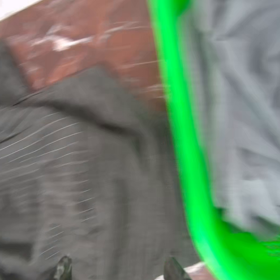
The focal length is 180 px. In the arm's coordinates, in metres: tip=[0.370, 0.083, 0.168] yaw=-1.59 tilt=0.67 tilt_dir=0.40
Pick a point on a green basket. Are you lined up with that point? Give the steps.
Green basket: pixel (185, 139)
Going straight down, the gripper lands at: (150, 218)
Error right in the picture ≈ 0.043 m
Error up in the picture ≈ 0.073 m
Picture right, in the arm's axes = (cos(yaw), sin(yaw)) = (cos(-1.59), sin(-1.59)) = (-0.019, -1.000)
Picture up, in the arm's axes = (-sin(yaw), cos(yaw)) = (1.000, -0.019)
Move = error right × picture right + error up × picture up = 0.043 × (-0.019, -1.000) + 0.073 × (1.000, -0.019) = (0.072, -0.044) m
Target = tip + move = (0.370, 0.083) + (0.072, -0.044) = (0.442, 0.039) m
Distance to move = √(0.072² + (-0.044)²) = 0.084 m
Lined up (within 0.02 m)? 0.084 ≥ 0.02, so no
